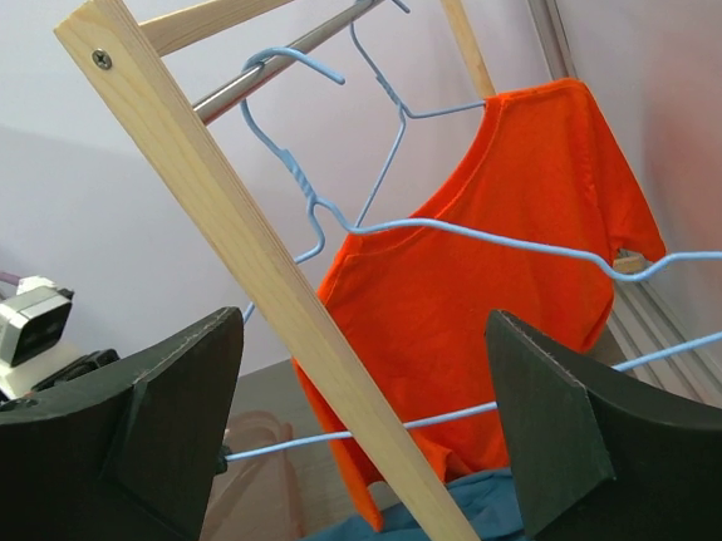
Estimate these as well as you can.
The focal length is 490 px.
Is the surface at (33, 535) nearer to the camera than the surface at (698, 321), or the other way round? The surface at (33, 535)
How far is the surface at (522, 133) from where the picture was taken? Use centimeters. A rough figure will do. 47 cm
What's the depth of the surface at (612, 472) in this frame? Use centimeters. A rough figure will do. 7 cm
